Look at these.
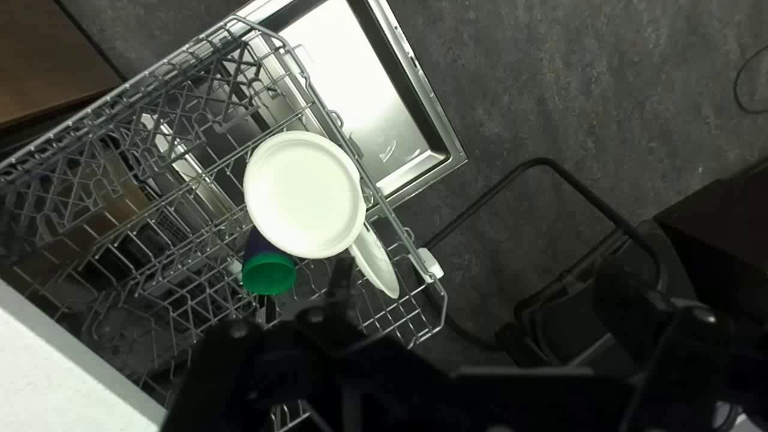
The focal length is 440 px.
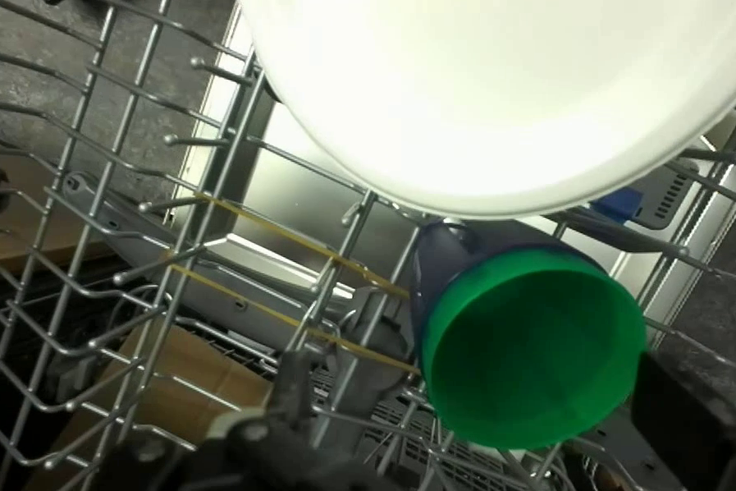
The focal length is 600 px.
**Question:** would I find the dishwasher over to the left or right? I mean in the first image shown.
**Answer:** Left

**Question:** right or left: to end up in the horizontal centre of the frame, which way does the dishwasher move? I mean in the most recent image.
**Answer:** Left

